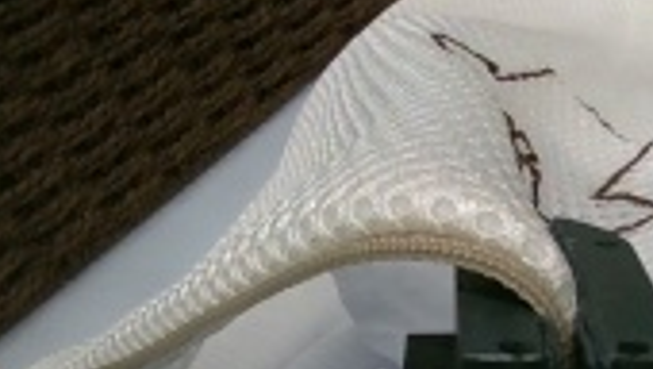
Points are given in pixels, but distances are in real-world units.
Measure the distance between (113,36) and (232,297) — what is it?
190 millimetres

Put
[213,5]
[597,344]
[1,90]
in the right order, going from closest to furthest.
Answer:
[597,344], [1,90], [213,5]

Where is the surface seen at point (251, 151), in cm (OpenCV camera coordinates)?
(-2.8, -1.2, 33.9)

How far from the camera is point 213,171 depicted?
0.334m

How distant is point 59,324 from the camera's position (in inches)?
11.37

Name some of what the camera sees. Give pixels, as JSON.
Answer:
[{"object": "mesh hem", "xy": [558, 255]}]

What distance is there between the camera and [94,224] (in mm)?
301

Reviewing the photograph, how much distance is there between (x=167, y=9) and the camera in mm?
303

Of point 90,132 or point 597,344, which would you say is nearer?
point 597,344

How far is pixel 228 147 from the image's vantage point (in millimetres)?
339

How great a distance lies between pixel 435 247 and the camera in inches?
3.74

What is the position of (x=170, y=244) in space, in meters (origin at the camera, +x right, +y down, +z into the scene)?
(-0.053, 0.022, 0.307)

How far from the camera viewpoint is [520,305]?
0.089 m

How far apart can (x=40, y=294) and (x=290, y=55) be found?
13.3 cm

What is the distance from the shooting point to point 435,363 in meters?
0.092

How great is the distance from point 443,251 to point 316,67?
0.275 metres

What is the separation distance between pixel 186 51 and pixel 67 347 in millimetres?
110

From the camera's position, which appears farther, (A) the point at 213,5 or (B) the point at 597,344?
(A) the point at 213,5
